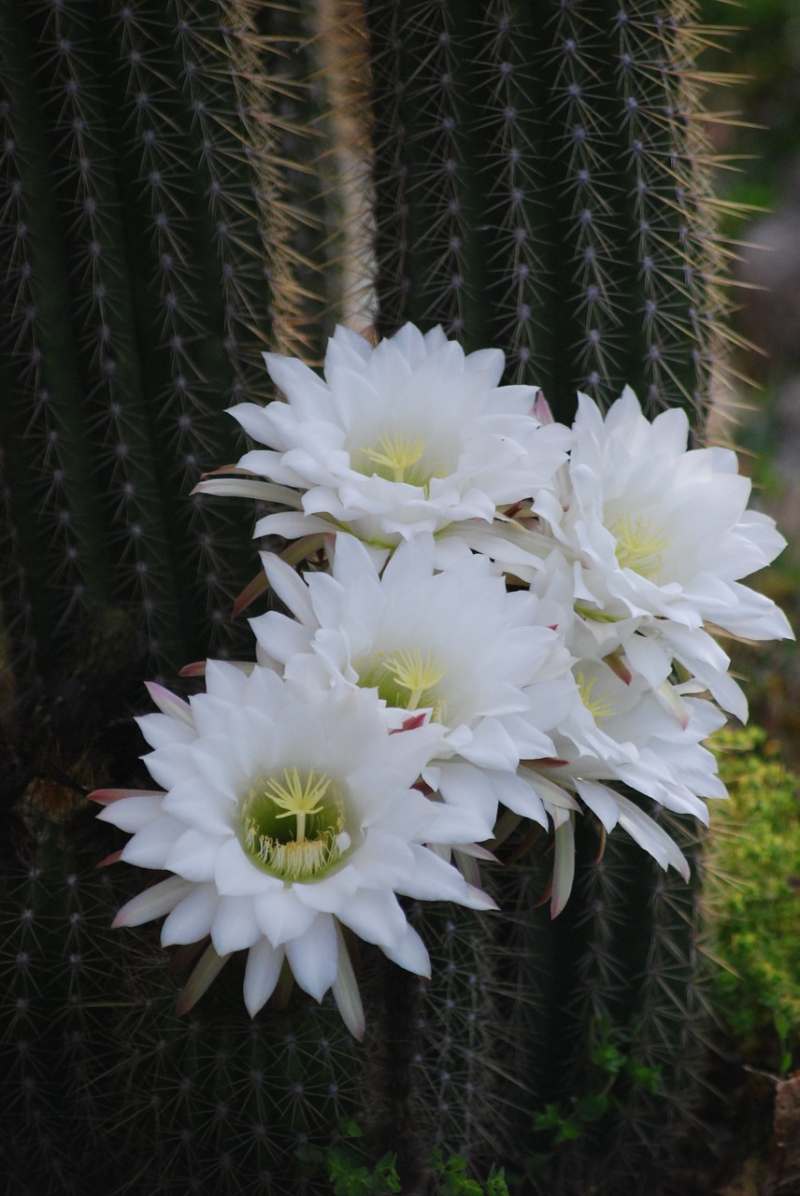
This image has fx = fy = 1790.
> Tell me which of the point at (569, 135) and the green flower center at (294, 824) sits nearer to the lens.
The green flower center at (294, 824) is closer to the camera.
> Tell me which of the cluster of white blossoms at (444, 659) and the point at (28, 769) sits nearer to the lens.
The cluster of white blossoms at (444, 659) is closer to the camera.
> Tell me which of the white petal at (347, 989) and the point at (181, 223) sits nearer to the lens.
The white petal at (347, 989) is closer to the camera.
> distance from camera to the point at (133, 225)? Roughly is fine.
86 centimetres.
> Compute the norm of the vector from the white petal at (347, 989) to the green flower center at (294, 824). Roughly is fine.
The distance is about 7 centimetres.
